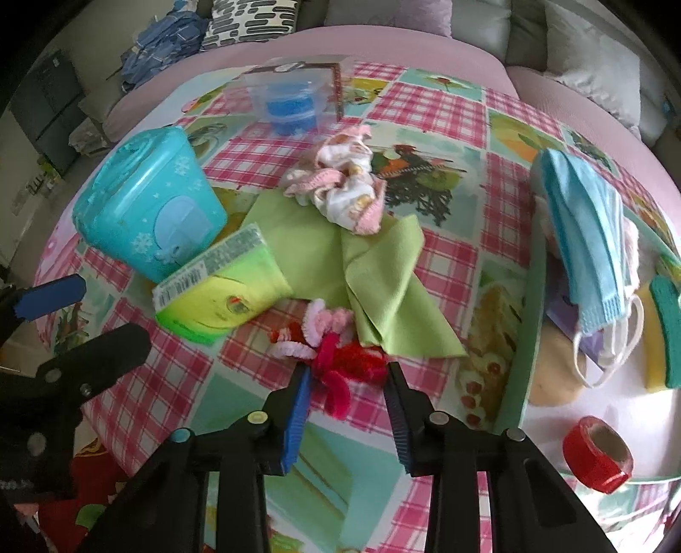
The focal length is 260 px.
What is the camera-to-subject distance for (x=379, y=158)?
7.38 inches

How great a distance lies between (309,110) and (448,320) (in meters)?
0.205

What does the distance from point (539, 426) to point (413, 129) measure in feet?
0.839

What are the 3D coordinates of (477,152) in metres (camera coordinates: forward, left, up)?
(0.188, -0.120, 0.134)

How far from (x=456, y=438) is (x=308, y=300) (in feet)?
0.348

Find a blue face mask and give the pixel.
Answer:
[586,225]

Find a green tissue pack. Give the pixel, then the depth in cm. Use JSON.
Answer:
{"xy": [216, 284], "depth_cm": 10.5}

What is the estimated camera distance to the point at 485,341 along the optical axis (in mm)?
130

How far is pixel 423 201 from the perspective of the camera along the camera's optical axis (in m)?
0.167

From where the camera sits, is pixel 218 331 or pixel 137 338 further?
pixel 218 331

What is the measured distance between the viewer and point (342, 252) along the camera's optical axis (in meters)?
0.146

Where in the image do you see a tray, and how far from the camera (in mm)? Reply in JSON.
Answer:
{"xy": [525, 322], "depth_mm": 122}

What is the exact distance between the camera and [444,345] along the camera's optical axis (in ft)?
0.399

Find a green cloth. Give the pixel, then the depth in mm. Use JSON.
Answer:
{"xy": [361, 272], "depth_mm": 130}

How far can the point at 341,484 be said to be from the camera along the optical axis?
0.105m

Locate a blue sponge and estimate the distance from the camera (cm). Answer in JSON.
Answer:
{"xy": [289, 98], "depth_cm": 16.8}

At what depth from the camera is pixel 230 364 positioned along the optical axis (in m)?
0.134

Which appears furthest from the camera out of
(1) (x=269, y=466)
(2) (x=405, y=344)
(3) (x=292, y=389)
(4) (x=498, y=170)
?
(4) (x=498, y=170)

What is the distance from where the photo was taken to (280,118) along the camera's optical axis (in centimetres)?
19.0

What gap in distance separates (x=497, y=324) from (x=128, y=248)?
20.8 centimetres

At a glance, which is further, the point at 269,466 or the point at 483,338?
the point at 483,338

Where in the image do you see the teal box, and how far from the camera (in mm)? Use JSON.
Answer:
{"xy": [148, 213], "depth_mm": 102}

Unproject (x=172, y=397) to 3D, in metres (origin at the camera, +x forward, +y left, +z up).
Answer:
(0.125, 0.104, -0.059)
